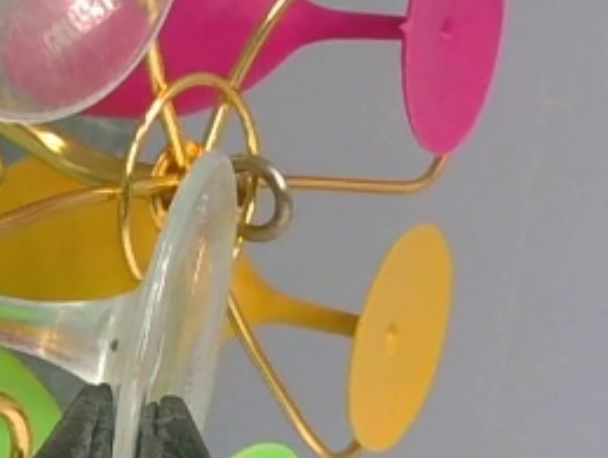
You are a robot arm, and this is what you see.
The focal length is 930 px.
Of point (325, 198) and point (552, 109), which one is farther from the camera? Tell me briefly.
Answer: Farther: point (325, 198)
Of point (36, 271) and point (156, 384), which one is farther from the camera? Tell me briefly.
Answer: Farther: point (36, 271)
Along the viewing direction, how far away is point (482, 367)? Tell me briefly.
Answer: About 0.577m from the camera.
